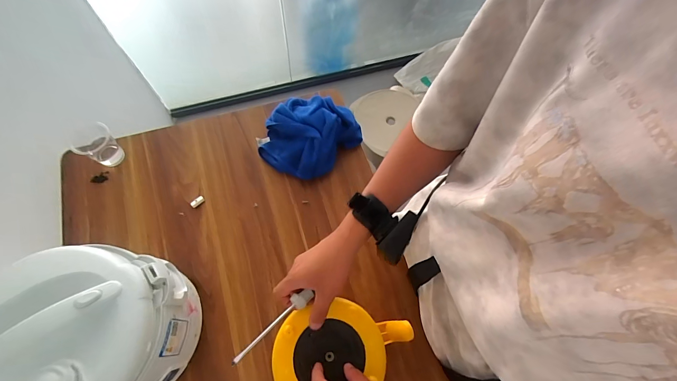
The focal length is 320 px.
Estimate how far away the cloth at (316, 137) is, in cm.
66.1
